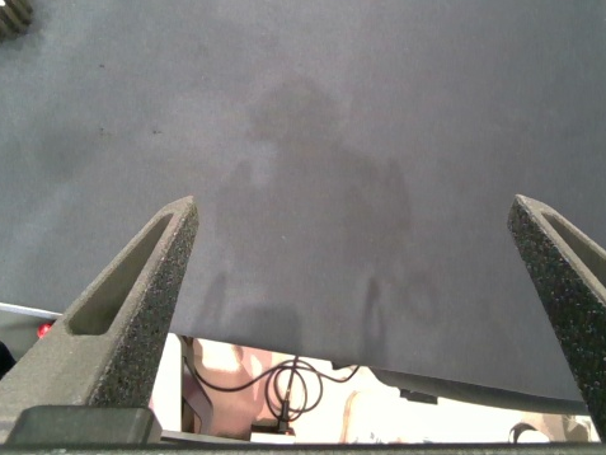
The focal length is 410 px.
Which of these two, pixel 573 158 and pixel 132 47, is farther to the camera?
pixel 573 158

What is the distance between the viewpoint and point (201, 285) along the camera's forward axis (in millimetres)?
266

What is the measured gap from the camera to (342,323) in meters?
0.275

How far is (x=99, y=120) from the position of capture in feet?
0.896

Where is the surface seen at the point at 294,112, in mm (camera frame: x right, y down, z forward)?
(-6, -81, 293)

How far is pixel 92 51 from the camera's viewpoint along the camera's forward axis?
279 mm

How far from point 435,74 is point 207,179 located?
0.189 m

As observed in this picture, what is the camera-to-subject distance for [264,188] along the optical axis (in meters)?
0.281

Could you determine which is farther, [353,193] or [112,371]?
[353,193]

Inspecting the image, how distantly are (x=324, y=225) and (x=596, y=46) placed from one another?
0.282 meters

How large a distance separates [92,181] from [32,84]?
7.5 centimetres

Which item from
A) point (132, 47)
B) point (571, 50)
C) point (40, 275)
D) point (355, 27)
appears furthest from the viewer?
point (571, 50)

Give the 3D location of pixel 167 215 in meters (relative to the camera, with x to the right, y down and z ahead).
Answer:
(-0.036, -0.003, 0.111)

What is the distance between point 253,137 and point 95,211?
11.2cm

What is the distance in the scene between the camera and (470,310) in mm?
289

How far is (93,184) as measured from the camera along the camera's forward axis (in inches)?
10.49

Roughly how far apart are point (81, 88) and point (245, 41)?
4.50 inches

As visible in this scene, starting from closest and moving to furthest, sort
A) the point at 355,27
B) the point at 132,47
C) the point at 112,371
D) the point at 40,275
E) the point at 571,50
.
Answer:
the point at 112,371 → the point at 40,275 → the point at 132,47 → the point at 355,27 → the point at 571,50

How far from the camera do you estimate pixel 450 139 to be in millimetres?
307

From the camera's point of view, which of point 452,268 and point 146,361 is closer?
point 146,361

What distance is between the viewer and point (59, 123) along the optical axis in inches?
10.60

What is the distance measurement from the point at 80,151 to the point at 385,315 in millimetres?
227

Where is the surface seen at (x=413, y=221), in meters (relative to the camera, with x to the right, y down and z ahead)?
(0.079, -0.004, 0.293)
